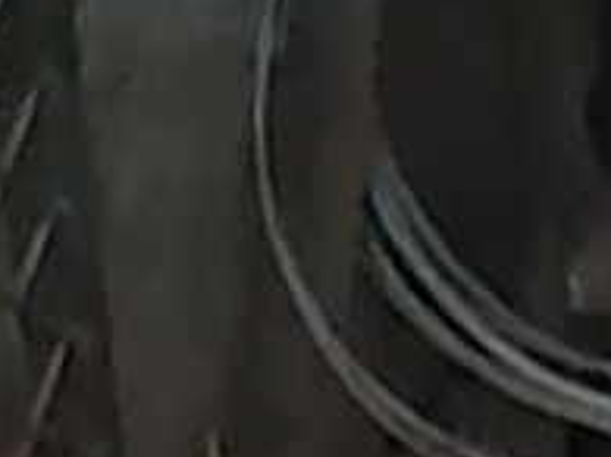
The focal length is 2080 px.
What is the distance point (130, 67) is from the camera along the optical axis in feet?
5.645

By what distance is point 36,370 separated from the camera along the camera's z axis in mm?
1524

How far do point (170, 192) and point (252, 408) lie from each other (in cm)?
22.9

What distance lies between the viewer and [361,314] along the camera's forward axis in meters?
1.945

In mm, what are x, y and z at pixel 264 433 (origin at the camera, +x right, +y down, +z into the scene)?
(-35, 183, 1891)

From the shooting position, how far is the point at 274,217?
1863 mm

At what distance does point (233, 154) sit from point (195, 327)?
154 millimetres

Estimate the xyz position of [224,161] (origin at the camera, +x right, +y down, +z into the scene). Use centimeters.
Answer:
(-6.9, -5.8, 180.5)

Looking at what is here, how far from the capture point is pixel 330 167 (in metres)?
1.886

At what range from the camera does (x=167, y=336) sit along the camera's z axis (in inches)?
71.67

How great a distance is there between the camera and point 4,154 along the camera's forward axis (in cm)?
144.3

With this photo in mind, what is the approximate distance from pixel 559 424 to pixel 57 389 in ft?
1.987

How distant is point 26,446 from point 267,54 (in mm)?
445

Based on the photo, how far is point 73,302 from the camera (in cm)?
155.0

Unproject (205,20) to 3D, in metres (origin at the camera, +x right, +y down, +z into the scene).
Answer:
(-0.083, -0.173, 1.747)

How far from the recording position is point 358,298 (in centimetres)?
194.4
